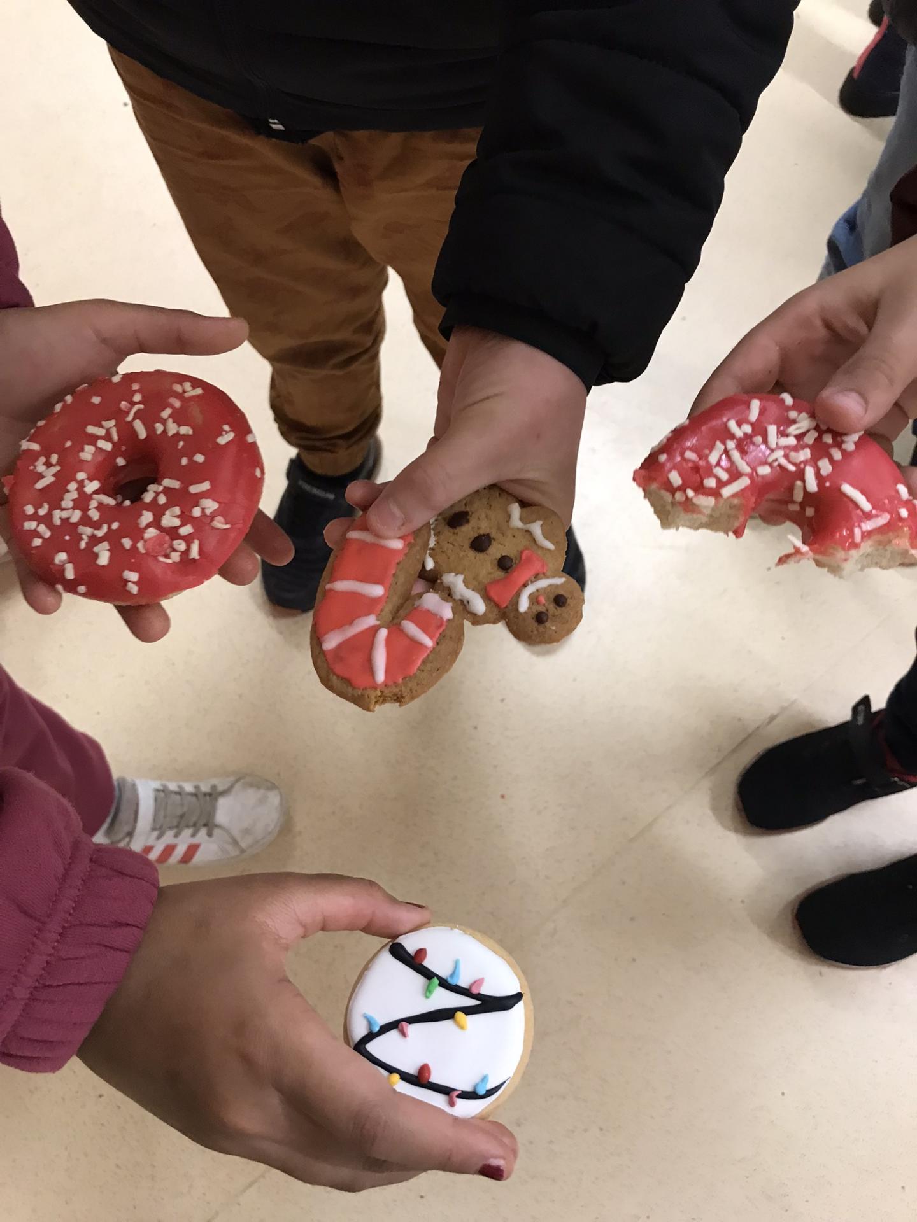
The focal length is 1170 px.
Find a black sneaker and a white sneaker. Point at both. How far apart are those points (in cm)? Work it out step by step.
Black sneaker: pixel (309, 528), depth ≈ 120.7 cm
White sneaker: pixel (195, 818), depth ≈ 112.6 cm
Gap in the image plane ≈ 30.2 cm
Depth gap = 120.7 − 112.6 = 8.1 cm
Straight-line distance = √(gap in the image plane² + depth gap²) = √(30.2² + 8.1²) = 31.3 cm
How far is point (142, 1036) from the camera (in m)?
0.69
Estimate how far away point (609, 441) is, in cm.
132.7
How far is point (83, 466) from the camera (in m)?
0.81
